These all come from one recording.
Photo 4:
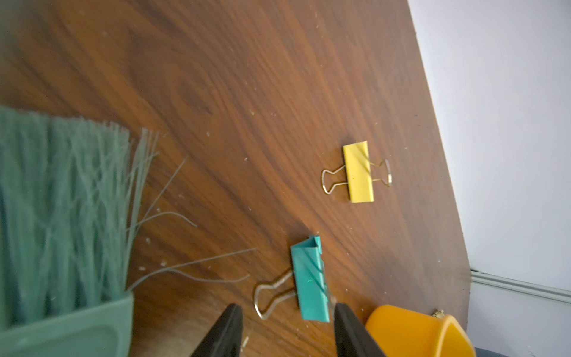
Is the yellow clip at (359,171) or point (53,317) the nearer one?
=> point (53,317)
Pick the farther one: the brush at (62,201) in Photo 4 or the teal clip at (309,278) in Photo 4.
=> the teal clip
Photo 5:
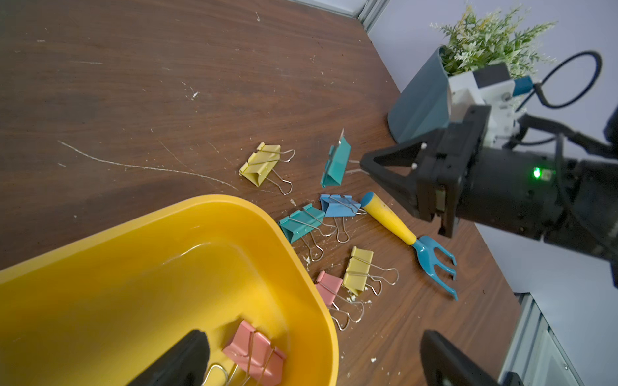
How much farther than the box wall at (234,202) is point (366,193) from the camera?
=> about 6 inches
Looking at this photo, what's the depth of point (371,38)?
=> about 23 inches
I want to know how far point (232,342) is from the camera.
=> about 7 inches
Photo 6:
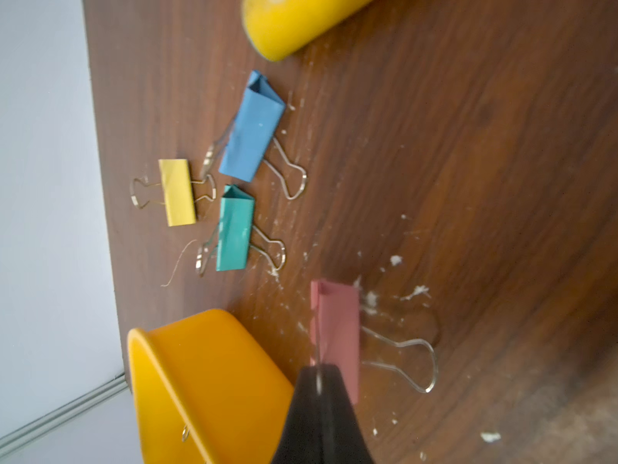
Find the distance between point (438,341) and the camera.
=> about 4 inches
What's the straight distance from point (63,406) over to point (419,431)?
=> about 36 inches
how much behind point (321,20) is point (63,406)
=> about 21 inches
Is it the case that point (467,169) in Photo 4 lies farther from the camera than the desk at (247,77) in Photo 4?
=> yes
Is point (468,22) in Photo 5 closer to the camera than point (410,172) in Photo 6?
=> no
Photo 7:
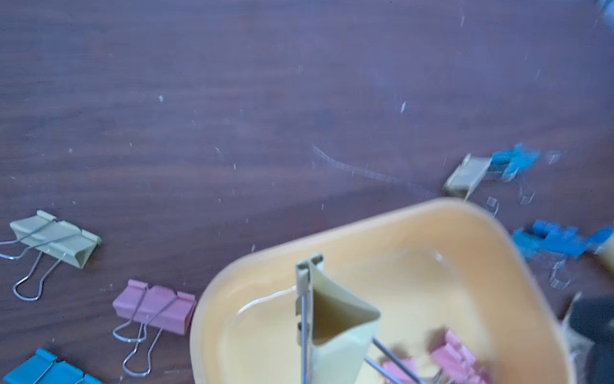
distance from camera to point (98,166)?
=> about 11 inches
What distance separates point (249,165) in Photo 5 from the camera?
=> about 10 inches
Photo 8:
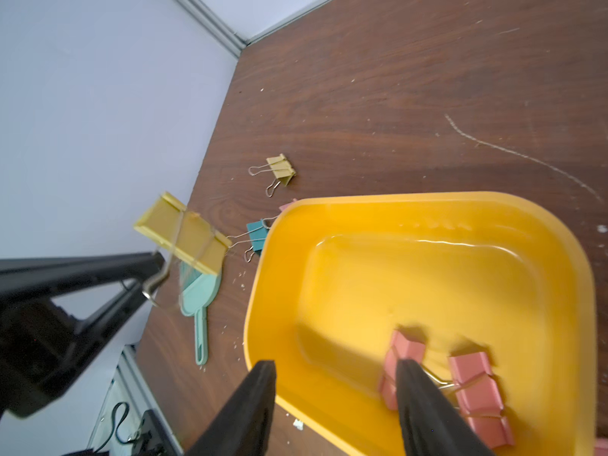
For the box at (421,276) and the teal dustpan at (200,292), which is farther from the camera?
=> the teal dustpan
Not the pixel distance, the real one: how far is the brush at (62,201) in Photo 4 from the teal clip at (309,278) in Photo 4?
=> about 5 inches
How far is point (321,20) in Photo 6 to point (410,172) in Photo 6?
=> about 3 inches
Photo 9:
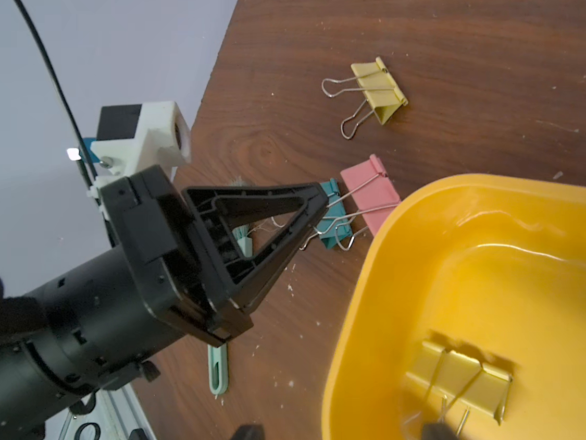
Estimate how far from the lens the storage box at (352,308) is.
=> about 7 inches
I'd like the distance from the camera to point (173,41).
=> about 20 inches
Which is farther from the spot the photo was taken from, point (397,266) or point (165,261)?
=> point (397,266)
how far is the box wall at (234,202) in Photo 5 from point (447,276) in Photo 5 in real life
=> about 14 inches
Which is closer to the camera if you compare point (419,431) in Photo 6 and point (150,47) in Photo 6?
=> point (419,431) in Photo 6
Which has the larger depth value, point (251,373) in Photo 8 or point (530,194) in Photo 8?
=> point (530,194) in Photo 8
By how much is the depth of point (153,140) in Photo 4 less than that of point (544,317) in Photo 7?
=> 6 inches
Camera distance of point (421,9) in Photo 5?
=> about 20 inches
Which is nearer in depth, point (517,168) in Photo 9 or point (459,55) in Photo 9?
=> point (517,168) in Photo 9
